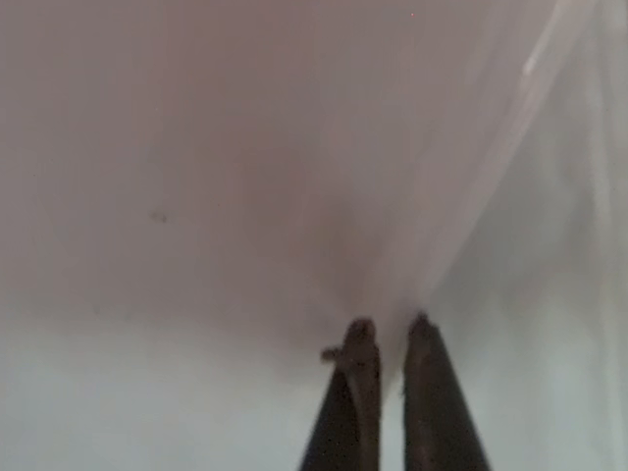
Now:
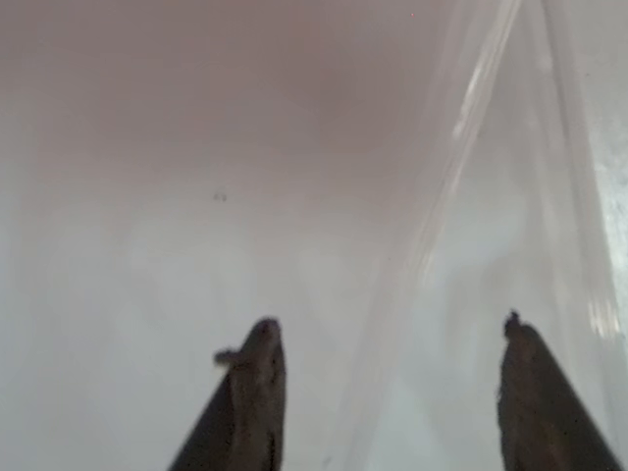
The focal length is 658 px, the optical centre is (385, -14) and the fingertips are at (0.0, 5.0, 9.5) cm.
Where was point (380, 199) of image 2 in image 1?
[395, 201]
